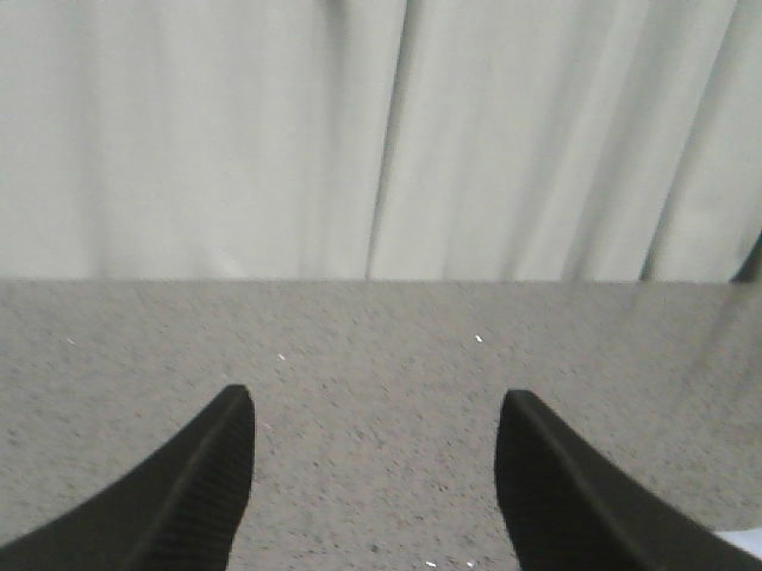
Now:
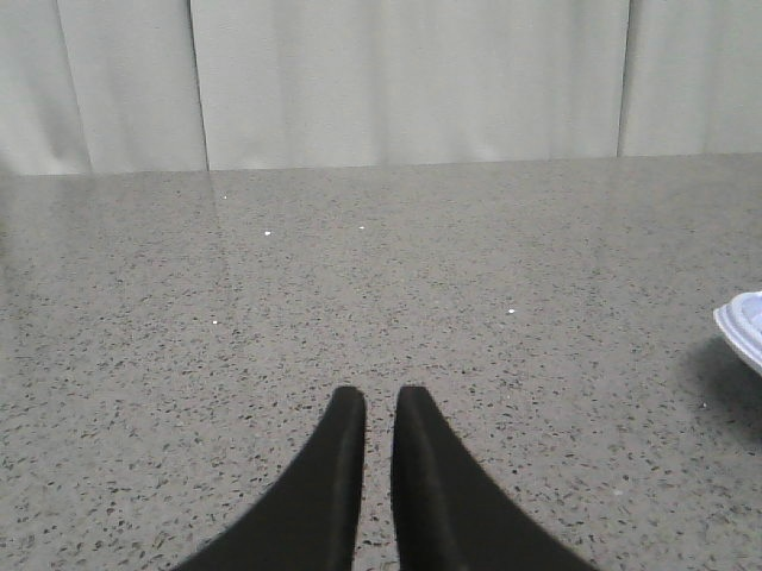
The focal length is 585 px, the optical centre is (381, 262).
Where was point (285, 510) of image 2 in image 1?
on the gripper
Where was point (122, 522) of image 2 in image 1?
out of view
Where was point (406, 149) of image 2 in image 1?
[130, 261]
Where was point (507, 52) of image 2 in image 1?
[257, 173]
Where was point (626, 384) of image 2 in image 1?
out of view
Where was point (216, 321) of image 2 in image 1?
out of view
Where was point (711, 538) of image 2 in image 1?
out of view
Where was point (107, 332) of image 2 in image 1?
out of view
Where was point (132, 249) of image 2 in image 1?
out of view
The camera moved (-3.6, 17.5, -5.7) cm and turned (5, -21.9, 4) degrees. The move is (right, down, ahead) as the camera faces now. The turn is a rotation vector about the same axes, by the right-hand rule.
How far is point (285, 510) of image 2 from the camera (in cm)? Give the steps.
In image 1: it moves with the camera, so can't triangulate
Depth ≈ 7.1 cm
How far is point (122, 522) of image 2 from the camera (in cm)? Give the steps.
In image 1: out of view, so can't triangulate
Depth ≈ 20.3 cm
